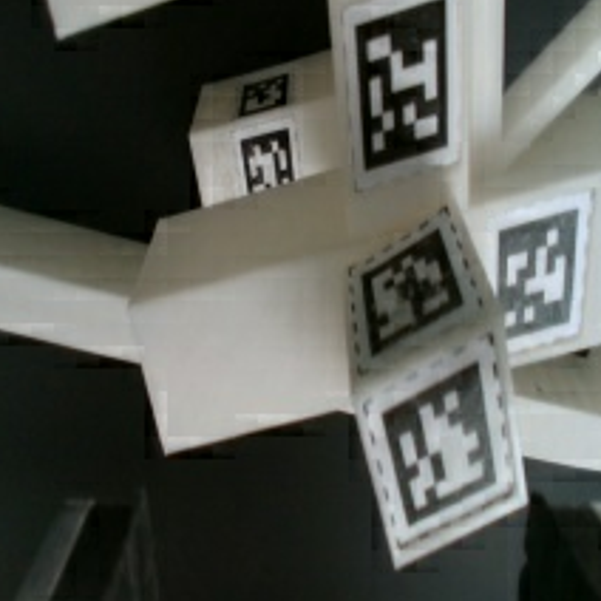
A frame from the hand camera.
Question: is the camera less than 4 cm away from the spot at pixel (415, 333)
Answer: No

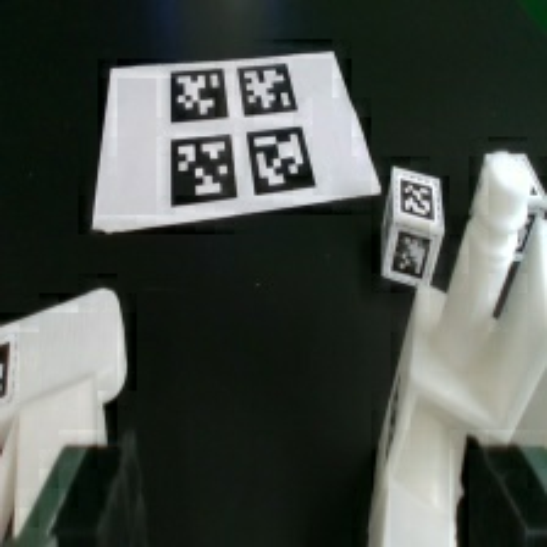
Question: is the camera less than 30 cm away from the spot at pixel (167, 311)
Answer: Yes

